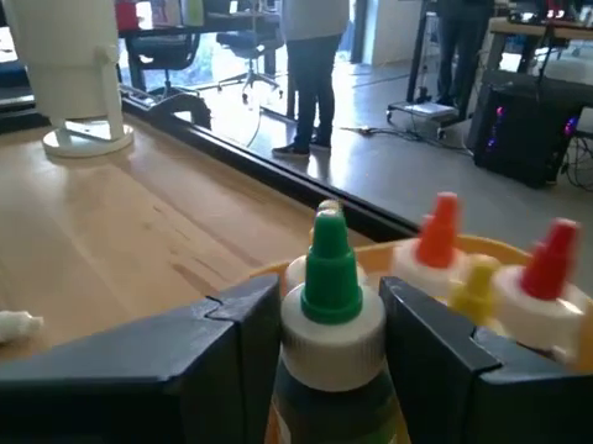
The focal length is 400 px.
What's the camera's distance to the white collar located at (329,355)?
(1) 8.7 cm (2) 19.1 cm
(1) 8.7 cm
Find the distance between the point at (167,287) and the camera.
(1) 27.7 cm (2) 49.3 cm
(1) 27.7 cm
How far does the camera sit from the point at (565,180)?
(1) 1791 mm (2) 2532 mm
(2) 2532 mm
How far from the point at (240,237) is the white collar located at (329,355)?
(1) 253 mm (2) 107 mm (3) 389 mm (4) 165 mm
(1) 253 mm
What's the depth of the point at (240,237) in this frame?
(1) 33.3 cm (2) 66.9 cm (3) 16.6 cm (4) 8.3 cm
(1) 33.3 cm
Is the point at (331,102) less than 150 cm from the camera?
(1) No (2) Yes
(1) No
